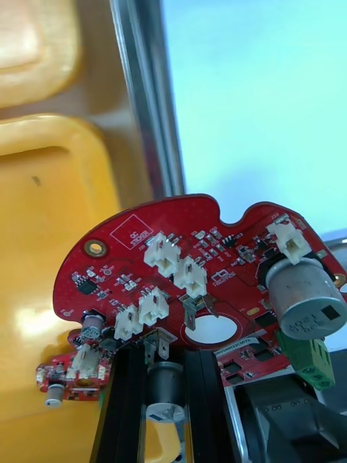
how wide would u say the silver cylinder at (54, 396) is
(in centimetres) Reply in plain English.
Answer: 1.6 cm or so.
What depth does the camera see the silver cylinder at (54, 396) at, in centimetres? Reply in plain English.
Answer: Maybe 26.8 cm.
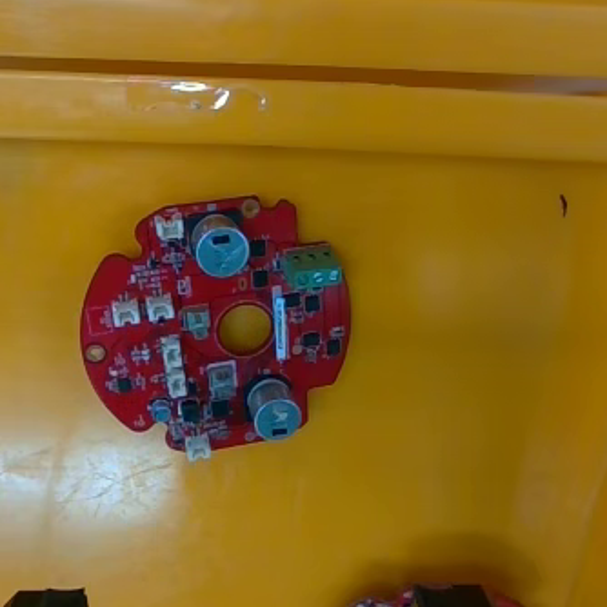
how wide would u say the circuit board at (153, 337) is
(in centimetres) Reply in plain English.
Answer: 9.1 cm or so.
What depth does the camera see the circuit board at (153, 337) at, in centimetres? Reply in plain English.
Answer: Maybe 23.7 cm.
